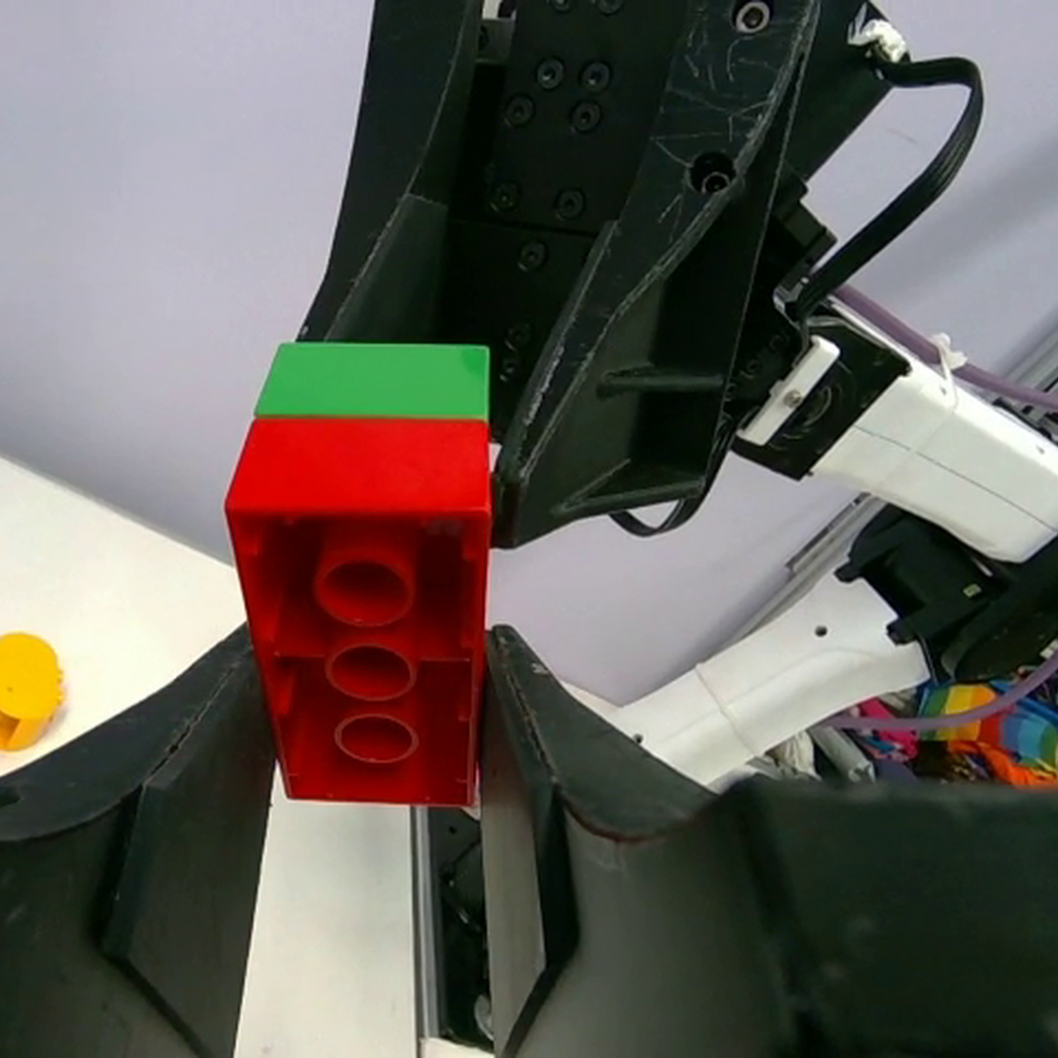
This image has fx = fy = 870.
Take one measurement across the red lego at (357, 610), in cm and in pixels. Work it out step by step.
True size ~ 3.0 cm
Edge pixels: (248, 609), (484, 612)
Size in pixels = sqrt((484 - 248)**2 + (612 - 609)**2) = 236 px
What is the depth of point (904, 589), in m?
0.457
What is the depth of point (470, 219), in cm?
18.8
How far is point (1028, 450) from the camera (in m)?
0.362
